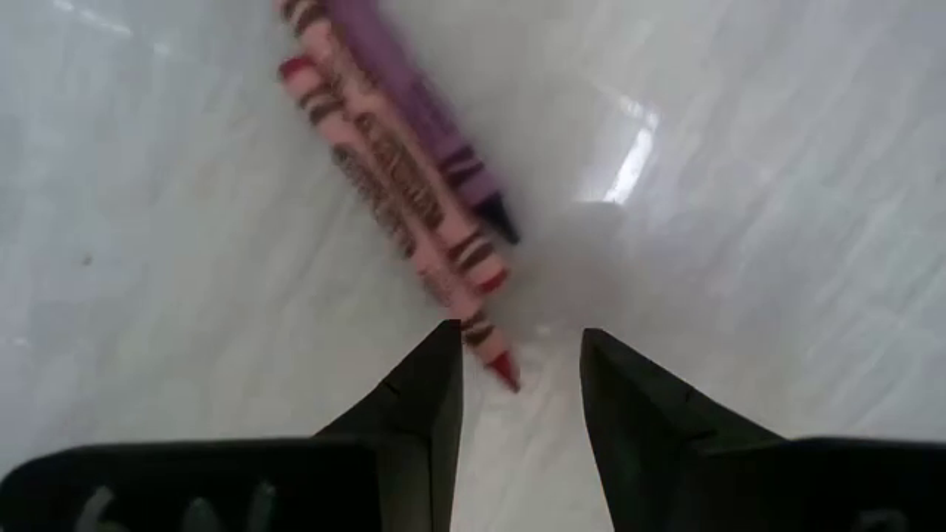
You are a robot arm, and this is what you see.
Query: What distance is the purple crayon seen at x=414, y=111 from the robot's fingertips (centimeters)? Round it.
Result: 6
Query: Do I correct left or right to get aligned with the red crayon seen at x=470, y=303?
Result: left
